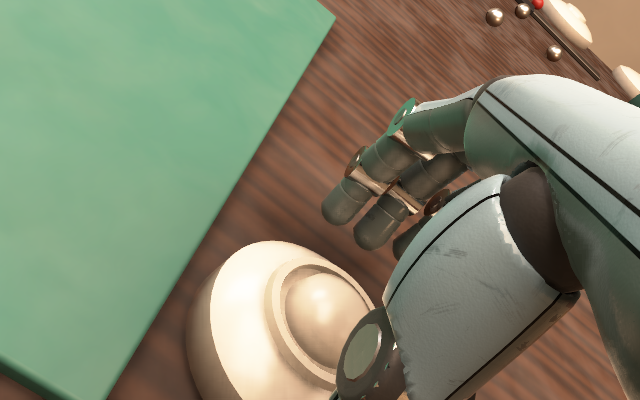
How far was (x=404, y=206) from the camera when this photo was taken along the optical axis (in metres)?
0.242

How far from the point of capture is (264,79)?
305mm

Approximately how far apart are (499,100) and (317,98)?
0.721 ft

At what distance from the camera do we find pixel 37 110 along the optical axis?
19.9 cm

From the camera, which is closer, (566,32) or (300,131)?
(300,131)

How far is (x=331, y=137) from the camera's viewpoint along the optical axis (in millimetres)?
328

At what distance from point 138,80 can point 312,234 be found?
4.02 inches

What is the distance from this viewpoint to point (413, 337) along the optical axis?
11.2 centimetres

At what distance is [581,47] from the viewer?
1.122 meters

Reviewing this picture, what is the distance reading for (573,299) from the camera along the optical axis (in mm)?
105

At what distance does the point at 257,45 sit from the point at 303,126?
0.177ft

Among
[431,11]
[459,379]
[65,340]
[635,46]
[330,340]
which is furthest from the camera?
[635,46]

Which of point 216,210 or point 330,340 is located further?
point 216,210

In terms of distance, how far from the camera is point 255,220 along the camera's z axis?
247 mm

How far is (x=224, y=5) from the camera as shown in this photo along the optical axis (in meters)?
0.326

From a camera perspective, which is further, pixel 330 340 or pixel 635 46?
pixel 635 46

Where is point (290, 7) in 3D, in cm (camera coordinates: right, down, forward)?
(-2.0, -12.9, 38.0)

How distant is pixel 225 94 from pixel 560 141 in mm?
198

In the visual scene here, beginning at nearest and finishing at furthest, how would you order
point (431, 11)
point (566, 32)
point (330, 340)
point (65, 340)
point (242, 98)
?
point (65, 340)
point (330, 340)
point (242, 98)
point (431, 11)
point (566, 32)

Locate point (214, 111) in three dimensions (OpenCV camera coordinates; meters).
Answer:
(-0.048, -0.041, 0.261)

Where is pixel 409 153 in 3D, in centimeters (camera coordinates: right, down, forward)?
(3.3, -1.7, 21.1)

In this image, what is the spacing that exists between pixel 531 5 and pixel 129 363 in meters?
1.018

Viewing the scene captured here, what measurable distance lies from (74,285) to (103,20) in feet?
0.443
